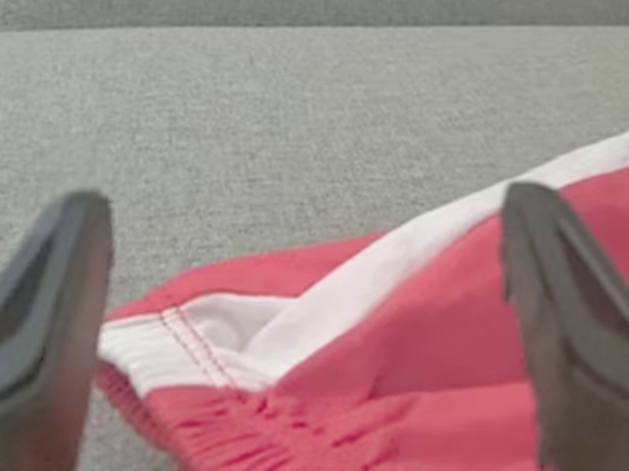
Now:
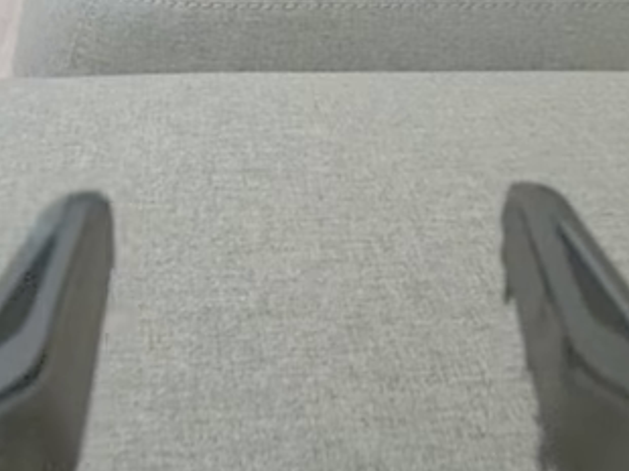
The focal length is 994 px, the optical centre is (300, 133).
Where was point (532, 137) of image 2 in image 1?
[478, 93]
